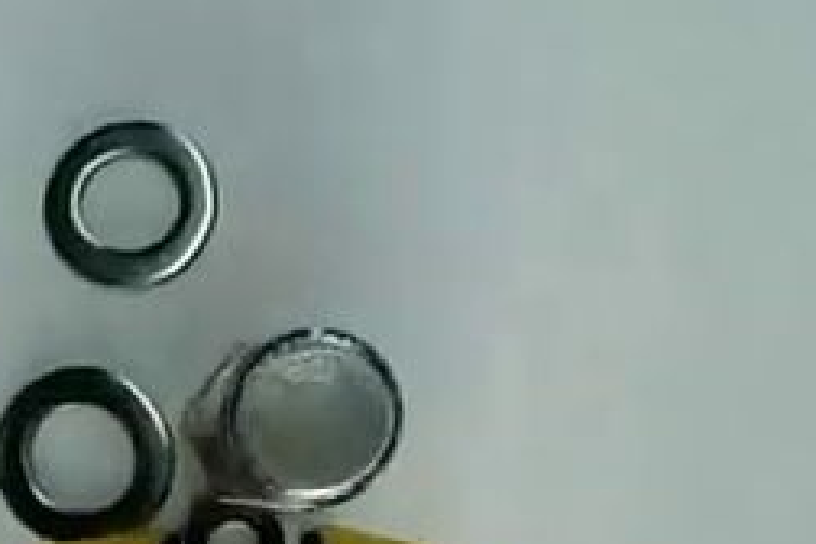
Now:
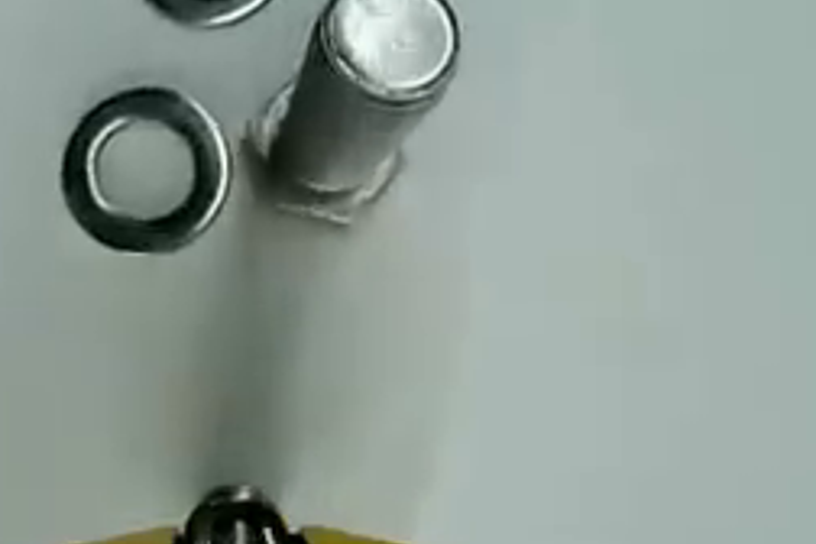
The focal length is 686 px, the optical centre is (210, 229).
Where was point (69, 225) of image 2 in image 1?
[10, 521]
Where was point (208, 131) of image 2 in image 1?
[146, 414]
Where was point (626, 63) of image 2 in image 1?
[609, 252]
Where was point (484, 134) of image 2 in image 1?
[453, 373]
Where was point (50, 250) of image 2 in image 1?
out of view
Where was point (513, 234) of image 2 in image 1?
[492, 478]
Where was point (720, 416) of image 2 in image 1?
out of view
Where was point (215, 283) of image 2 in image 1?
out of view
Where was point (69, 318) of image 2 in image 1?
out of view
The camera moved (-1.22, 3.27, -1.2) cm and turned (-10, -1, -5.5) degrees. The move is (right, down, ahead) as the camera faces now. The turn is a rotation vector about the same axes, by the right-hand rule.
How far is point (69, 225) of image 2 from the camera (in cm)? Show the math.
Match in image 1: (10, 521)
Lens distortion: too large to triangulate
Estimated depth ≈ 14.7 cm
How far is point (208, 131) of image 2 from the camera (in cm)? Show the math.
Match in image 1: (146, 414)
Lens distortion: small
With the camera's turn undone = (146, 414) rotated by (10, 1, 5.5) degrees = (149, 284)
Parallax in y = 284 − 131 = 153 px
Pixels from centre = 284 − 229 = 55 px
Depth = (focal length × move down − pixels from centre × move ahead) / parallax = (686 × 3.27 − 55 × (-1.2)) / 153 = (2243.22 − (-66)) / 153 = 2309.22 / 153 = 15.1 cm
